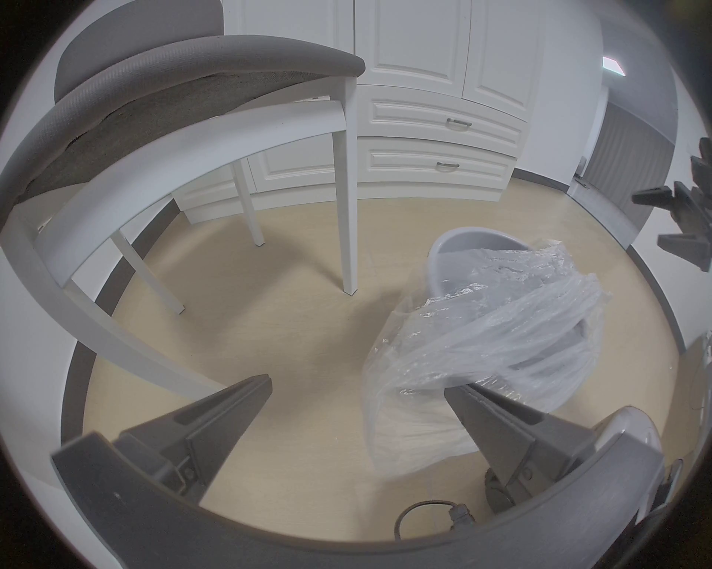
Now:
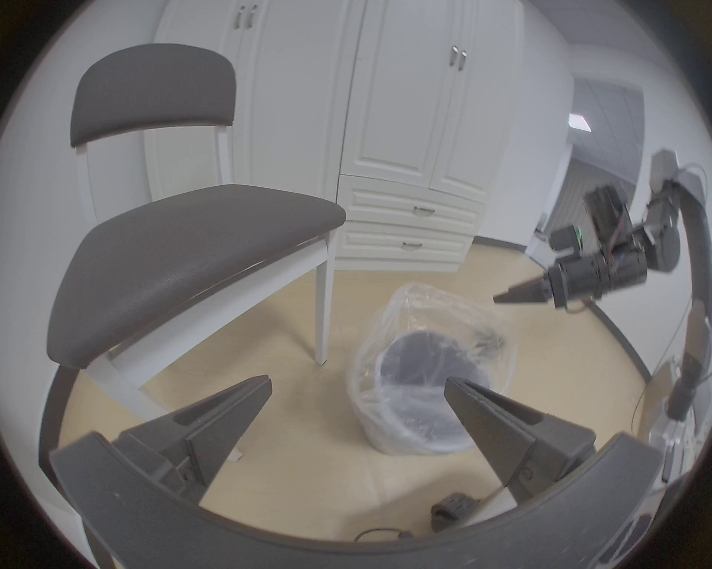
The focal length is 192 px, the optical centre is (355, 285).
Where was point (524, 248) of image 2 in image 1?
[566, 188]
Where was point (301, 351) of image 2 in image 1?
[327, 282]
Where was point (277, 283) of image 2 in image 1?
[274, 137]
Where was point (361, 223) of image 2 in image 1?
[386, 139]
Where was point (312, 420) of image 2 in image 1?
[341, 360]
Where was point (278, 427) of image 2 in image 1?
[301, 370]
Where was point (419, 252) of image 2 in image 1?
[456, 175]
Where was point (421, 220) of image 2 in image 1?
[456, 136]
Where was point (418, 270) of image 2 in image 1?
[455, 197]
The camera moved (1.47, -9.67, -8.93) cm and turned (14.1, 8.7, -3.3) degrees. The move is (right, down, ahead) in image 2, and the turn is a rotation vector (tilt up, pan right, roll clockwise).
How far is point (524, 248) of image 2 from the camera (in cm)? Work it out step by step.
Same point in image 1: (566, 188)
Lens distortion: too large to triangulate
Depth ~ 191.5 cm
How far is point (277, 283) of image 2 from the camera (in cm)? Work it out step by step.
Same point in image 1: (274, 137)
Lens distortion: too large to triangulate
Depth ~ 24.2 cm
